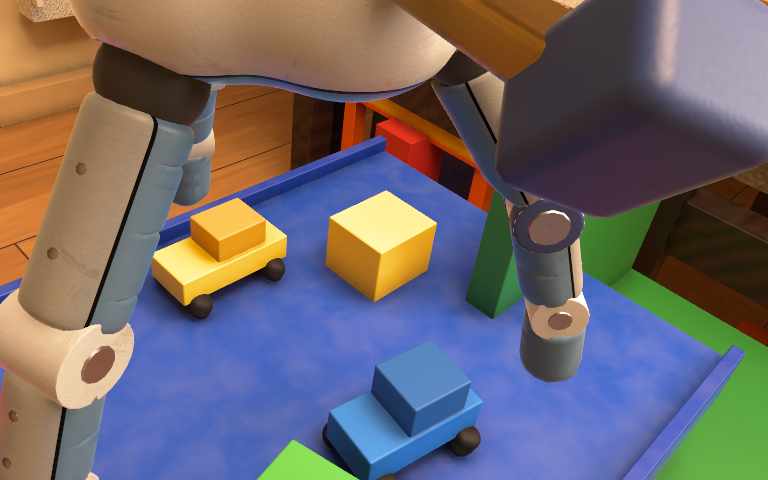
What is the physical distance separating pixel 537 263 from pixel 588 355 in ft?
1.95

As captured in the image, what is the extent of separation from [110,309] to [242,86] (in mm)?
2242

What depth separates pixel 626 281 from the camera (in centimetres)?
108.8

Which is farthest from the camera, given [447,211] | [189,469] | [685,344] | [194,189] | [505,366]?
[447,211]

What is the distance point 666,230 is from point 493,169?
104.1cm

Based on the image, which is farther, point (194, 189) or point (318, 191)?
point (318, 191)

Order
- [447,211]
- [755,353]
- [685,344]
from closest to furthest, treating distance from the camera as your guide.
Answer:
[685,344] → [447,211] → [755,353]

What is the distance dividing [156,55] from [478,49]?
5.2 centimetres

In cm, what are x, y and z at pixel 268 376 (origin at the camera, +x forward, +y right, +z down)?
(66.0, -10.9, 12.9)

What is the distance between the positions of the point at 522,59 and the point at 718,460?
2.931 feet

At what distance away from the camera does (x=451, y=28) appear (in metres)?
0.09

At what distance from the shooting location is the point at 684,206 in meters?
1.09

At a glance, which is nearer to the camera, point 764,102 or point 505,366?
point 764,102

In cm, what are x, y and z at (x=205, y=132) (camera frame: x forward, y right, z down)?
(23.3, -6.0, -3.6)

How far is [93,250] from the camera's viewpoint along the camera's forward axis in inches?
4.51

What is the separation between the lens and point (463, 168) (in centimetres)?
190.5

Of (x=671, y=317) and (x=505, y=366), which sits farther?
(x=671, y=317)

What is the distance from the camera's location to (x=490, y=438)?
0.63 meters

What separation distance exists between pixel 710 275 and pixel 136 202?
44.73 inches

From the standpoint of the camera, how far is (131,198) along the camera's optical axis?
0.12 meters

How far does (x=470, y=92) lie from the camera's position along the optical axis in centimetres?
14.7

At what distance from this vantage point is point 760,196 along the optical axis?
1875mm

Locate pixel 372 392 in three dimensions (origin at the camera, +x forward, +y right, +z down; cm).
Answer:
(58.5, -1.0, 12.8)
